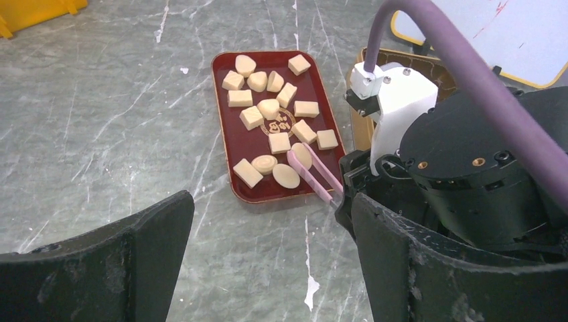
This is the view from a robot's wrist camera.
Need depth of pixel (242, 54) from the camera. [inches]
Close to 17.6 inches.

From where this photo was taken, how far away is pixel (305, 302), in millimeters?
Roughly 347 millimeters.

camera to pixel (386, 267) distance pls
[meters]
I'd estimate 0.099 meters.

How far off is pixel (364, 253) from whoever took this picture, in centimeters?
Its depth is about 12.5 centimeters.

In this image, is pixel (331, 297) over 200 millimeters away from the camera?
Yes

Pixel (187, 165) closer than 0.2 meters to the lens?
No

